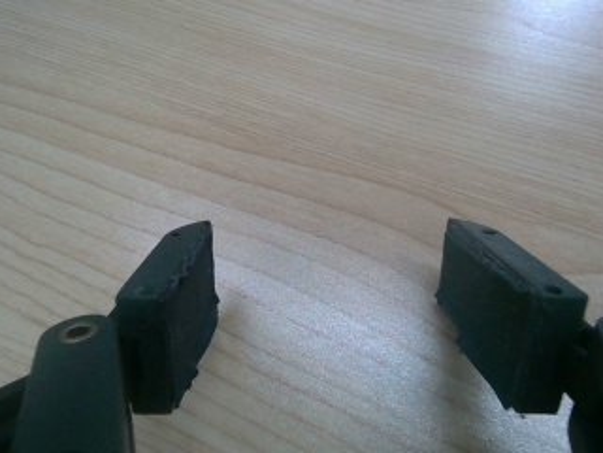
Q: How far away does point (496, 63) sit from the point where this was shot, in centimetres?
A: 15.6
Q: what depth is point (332, 265) at
I need it in centimetres.
A: 11.8
Q: Quick one: depth of point (87, 70), in centimetres?
A: 17.3
Q: How far away from the viewer does point (80, 234) sit, in centimetres?
A: 12.9
Q: What's the distance between point (251, 352) and point (496, 63), in centimetres?
A: 13.8
Q: What distance is point (391, 278) from the camera at, in centimetres?
A: 11.5
Q: What's the depth of point (144, 331) in this frame, in centimetres?
A: 6.6
